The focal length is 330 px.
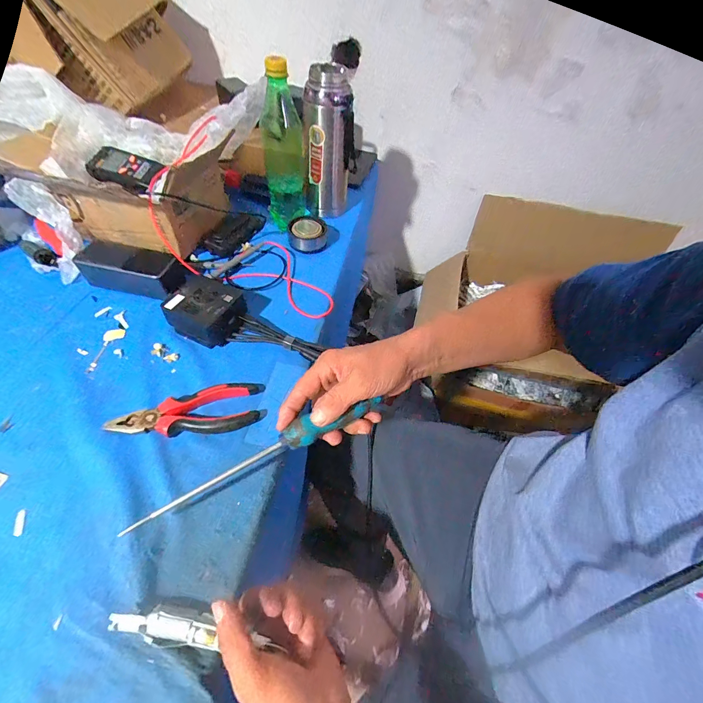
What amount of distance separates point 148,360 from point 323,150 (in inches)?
16.69

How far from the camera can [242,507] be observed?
0.332 m

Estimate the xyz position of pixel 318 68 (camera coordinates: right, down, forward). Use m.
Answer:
(-0.049, -0.422, 0.495)

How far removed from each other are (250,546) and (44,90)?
2.342 feet

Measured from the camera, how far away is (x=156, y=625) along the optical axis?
261mm

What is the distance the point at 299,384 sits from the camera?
0.315 m

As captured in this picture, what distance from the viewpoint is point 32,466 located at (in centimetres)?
34.0

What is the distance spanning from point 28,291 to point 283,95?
457 mm

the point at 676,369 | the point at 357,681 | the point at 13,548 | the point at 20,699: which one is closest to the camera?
the point at 676,369

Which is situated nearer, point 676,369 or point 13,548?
point 676,369

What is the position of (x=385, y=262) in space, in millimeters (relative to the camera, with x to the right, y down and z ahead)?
(103, -274, 1020)

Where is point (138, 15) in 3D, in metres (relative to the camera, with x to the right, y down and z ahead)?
(-0.407, -0.642, 0.635)

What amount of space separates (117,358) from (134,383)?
0.050 meters

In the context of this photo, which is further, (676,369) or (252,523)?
(252,523)

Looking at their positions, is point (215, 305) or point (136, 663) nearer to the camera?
point (136, 663)

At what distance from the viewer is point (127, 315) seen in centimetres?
46.4

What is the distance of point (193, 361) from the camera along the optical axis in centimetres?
42.5

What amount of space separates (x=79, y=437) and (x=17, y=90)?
0.569 meters

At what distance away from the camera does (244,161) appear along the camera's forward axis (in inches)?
25.22

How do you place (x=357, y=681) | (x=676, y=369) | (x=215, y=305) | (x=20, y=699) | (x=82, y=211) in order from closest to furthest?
1. (x=676, y=369)
2. (x=20, y=699)
3. (x=215, y=305)
4. (x=82, y=211)
5. (x=357, y=681)

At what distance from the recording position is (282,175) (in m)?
0.580

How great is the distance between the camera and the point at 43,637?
267mm

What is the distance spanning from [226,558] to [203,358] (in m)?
0.233
